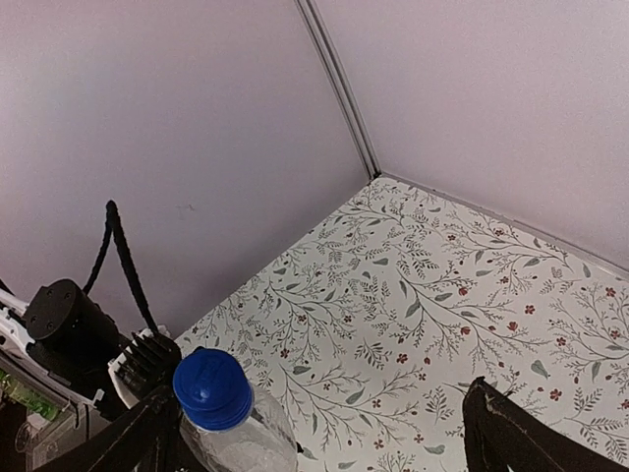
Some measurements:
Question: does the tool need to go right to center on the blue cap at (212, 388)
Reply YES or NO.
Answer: NO

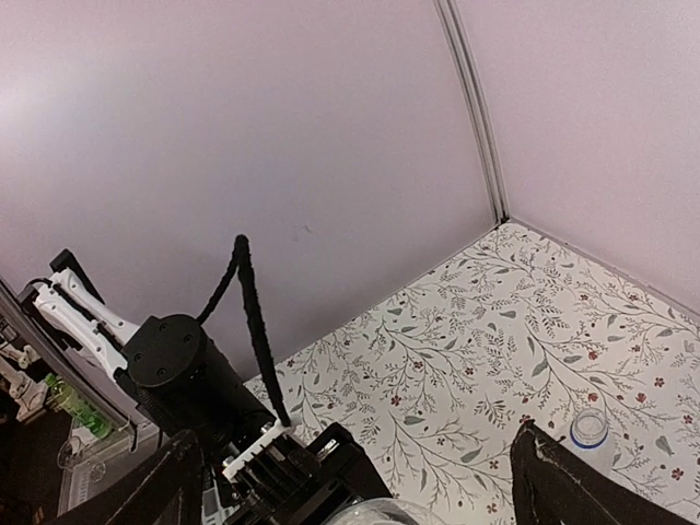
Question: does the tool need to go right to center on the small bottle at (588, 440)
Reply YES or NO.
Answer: YES

